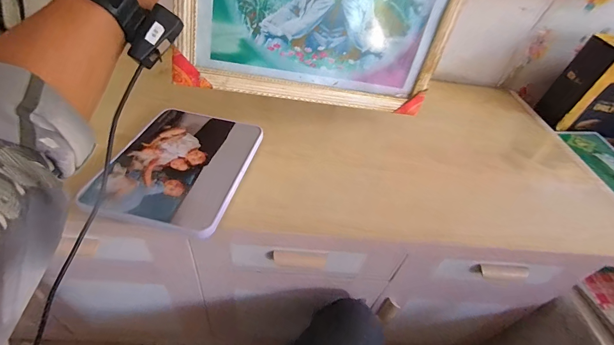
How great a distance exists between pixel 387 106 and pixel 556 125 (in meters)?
0.51

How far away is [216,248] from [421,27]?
0.61 metres

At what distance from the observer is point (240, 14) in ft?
1.52

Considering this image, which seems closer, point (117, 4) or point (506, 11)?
point (117, 4)

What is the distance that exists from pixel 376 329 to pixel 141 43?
1.907 ft

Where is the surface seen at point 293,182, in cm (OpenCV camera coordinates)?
(-2.4, 1.8, 54.6)

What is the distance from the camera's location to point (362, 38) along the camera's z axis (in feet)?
1.78

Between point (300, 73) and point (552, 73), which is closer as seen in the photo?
point (300, 73)

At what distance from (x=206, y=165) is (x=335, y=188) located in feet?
0.71

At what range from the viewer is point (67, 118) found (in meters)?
0.30

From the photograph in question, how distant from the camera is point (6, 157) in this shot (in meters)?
0.24

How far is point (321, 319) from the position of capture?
0.58 metres

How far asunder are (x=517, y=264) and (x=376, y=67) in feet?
1.48

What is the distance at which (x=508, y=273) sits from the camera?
23.44 inches

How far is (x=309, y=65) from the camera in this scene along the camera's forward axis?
535 millimetres

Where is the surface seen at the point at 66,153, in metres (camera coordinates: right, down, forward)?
(-0.230, -0.018, 0.291)

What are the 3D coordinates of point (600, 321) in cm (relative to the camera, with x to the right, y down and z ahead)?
(58.9, 29.9, 61.1)

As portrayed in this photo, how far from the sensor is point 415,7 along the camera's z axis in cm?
53.4

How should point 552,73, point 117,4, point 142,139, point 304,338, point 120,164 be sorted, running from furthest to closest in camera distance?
point 552,73
point 304,338
point 142,139
point 120,164
point 117,4

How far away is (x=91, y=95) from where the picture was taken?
0.33 m

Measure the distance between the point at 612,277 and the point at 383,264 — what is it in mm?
578

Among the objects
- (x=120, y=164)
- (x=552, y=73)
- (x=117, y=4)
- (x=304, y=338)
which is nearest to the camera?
(x=117, y=4)

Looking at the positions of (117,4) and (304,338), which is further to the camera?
(304,338)
